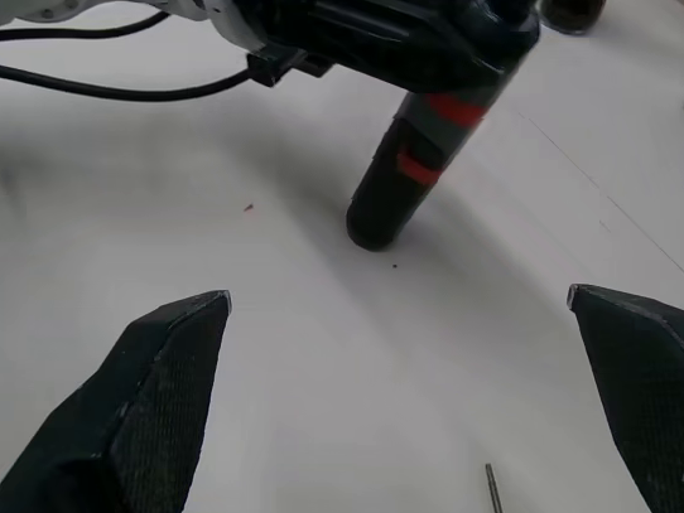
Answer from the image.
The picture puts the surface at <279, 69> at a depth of 20.6 cm.
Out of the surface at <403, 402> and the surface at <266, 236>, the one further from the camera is the surface at <266, 236>.
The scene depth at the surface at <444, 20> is 16.6 cm.
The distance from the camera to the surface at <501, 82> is 17.3 cm.
